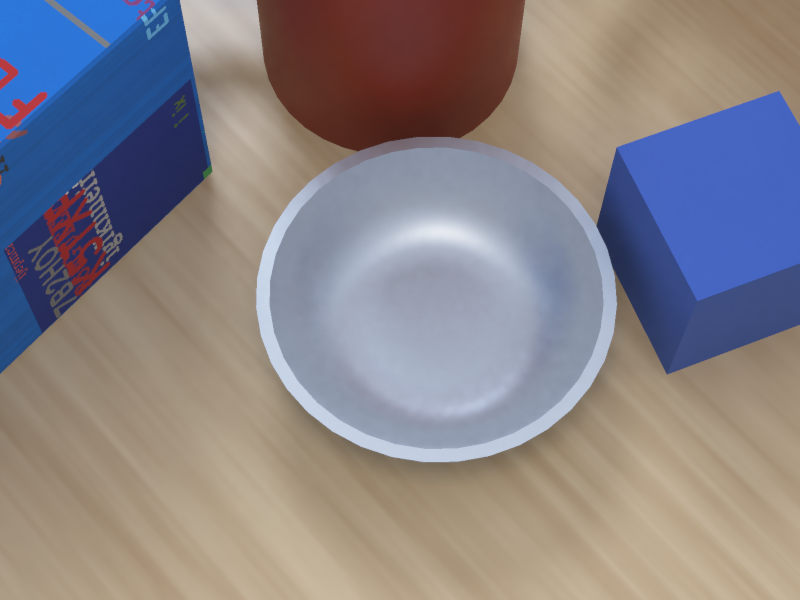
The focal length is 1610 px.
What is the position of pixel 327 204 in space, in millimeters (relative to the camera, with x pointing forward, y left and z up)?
(381, 17, 23)

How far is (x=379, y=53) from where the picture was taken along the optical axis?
0.37 m

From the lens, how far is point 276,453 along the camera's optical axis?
0.37 meters

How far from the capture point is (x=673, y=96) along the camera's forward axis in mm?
415

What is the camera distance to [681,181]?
0.36 m

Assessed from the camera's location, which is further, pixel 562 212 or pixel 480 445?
pixel 562 212

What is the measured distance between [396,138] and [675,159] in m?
0.07

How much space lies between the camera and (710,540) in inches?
14.37

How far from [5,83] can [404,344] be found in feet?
0.37

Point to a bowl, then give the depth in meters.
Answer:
[436,299], 0.386 meters

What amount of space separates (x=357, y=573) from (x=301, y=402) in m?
0.04

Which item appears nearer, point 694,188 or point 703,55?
point 694,188

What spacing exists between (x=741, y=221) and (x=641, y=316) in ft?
0.14

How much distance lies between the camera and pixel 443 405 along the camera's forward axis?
374mm

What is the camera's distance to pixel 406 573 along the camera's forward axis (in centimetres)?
36.1

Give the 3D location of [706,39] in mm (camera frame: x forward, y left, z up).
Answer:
(423, -80, 68)

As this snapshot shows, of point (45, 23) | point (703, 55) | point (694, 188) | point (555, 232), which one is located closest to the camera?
point (45, 23)

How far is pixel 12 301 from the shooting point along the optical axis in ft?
1.19
